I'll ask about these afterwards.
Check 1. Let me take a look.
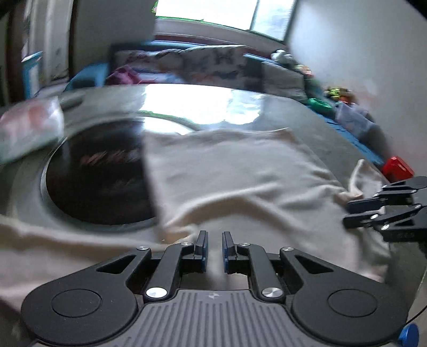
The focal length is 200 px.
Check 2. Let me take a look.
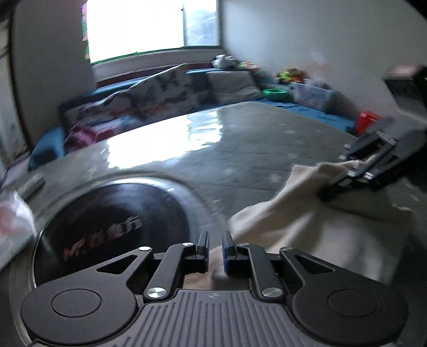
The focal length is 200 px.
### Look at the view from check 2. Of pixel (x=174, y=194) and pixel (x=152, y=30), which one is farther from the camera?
pixel (x=152, y=30)

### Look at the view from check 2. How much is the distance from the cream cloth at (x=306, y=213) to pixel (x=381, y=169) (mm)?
92

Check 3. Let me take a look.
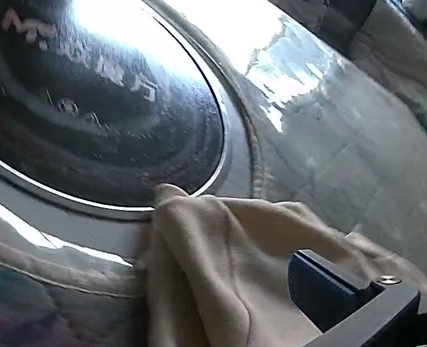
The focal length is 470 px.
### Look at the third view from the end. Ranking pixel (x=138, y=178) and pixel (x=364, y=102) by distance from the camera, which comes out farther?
pixel (x=364, y=102)

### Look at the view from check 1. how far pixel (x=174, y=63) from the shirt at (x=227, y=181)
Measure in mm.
1660

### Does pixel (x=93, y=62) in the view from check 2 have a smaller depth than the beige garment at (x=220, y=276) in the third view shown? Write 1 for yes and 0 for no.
0

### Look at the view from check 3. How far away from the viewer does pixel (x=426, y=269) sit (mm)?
428

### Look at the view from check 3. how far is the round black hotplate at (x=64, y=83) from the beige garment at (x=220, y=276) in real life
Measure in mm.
141

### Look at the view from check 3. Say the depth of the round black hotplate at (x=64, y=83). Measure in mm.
250

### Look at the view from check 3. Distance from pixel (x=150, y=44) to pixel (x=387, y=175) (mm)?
313

